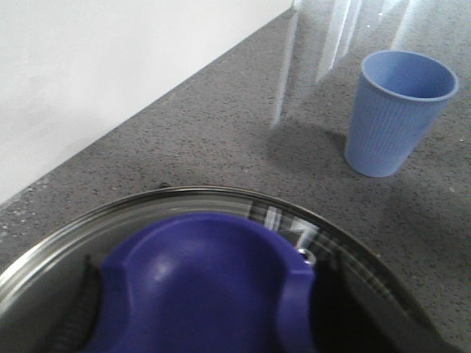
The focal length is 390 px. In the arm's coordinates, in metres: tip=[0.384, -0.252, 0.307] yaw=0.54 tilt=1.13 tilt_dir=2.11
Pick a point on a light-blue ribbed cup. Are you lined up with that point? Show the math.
Light-blue ribbed cup: pixel (404, 89)
Spot straight below the gripper: (216, 285)
Gap right in the picture ≈ 0.185 m
Gap up in the picture ≈ 0.268 m
Picture right, in the arm's axes = (cos(yaw), sin(yaw)) = (cos(0.54), sin(0.54)) = (0.858, 0.514)
Picture up, in the arm's axes = (-sin(yaw), cos(yaw)) = (-0.514, 0.858)
Move = gap right · picture right + gap up · picture up = 0.185 · (0.858, 0.514) + 0.268 · (-0.514, 0.858) = (0.021, 0.325) m
Target = tip + move = (0.384, -0.252) + (0.021, 0.325) = (0.405, 0.073) m
Distance to move = √(0.021² + 0.325²) = 0.326 m
Lined up (within 0.02 m)? 0.326 ≥ 0.02, so no
